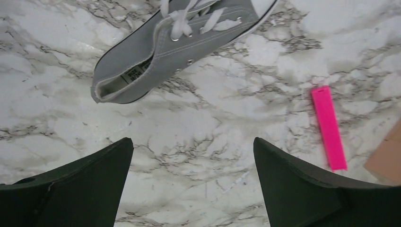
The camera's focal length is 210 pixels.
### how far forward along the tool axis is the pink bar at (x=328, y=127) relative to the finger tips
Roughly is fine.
5 in ahead.

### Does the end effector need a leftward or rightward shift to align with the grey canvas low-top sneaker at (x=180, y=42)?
Confirmed: left.

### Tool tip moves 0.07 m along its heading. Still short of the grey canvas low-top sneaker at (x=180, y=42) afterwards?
Yep.

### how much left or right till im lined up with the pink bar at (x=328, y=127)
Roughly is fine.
8 in to the right or so.

